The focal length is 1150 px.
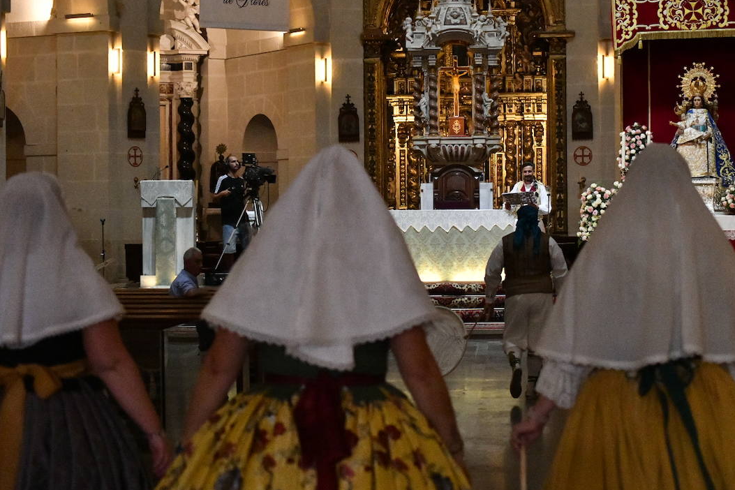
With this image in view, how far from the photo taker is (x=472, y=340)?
493 inches

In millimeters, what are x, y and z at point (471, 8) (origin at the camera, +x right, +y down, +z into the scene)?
(1482, -3368, 16291)

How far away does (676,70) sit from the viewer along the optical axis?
1620 cm

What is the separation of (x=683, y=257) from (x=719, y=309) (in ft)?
0.70

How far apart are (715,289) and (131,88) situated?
1507cm

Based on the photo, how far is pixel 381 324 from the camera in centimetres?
293

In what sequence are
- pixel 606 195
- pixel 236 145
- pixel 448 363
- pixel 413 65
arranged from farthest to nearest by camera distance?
pixel 236 145
pixel 413 65
pixel 606 195
pixel 448 363

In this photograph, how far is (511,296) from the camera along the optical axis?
875 cm

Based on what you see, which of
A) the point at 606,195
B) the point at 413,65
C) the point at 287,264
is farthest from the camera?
the point at 413,65

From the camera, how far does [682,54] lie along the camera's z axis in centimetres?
1612

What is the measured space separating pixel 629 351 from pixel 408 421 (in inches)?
34.2

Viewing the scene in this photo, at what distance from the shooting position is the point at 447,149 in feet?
52.9

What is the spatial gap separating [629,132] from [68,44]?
8665mm

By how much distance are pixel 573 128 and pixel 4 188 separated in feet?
49.8

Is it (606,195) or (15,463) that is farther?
(606,195)

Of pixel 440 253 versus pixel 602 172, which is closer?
pixel 440 253

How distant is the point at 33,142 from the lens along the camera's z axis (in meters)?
18.2

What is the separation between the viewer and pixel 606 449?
11.3 feet

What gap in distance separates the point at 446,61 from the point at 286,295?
51.8 feet

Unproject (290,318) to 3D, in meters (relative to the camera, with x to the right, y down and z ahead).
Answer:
(-0.20, 0.19, 2.94)

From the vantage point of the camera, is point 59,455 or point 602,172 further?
point 602,172

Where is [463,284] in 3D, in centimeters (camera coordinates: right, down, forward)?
(116, 47, 1377)

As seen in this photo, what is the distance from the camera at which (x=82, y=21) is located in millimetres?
17491
